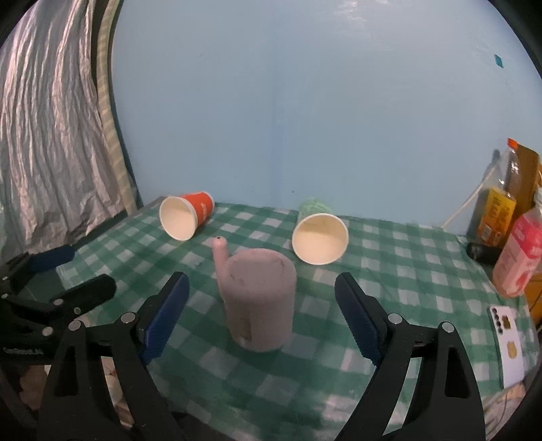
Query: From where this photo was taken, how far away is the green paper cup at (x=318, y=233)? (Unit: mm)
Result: Looks like 350 millimetres.
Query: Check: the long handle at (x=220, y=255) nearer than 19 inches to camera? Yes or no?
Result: yes
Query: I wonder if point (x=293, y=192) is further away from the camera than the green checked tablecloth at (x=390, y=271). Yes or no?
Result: yes
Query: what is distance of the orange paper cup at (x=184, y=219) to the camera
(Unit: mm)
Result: Its depth is about 413 millimetres.
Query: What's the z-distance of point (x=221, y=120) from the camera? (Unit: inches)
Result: 17.2 inches.
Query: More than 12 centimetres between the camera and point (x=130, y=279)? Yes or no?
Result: yes
